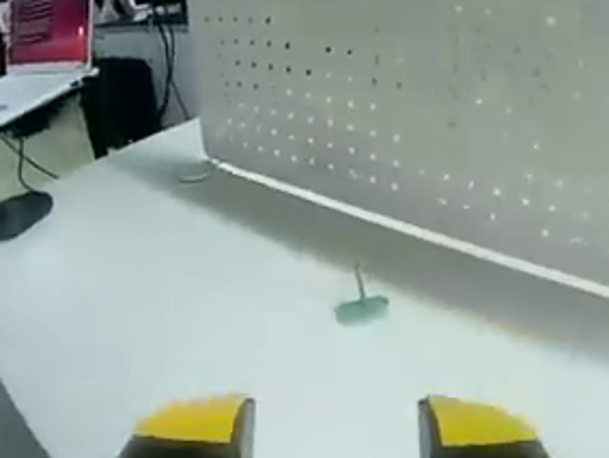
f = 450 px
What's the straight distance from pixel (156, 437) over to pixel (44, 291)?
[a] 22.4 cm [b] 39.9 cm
b
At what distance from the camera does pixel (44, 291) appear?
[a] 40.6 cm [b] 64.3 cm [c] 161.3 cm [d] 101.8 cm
a
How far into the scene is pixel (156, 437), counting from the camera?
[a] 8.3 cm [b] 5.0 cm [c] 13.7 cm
a
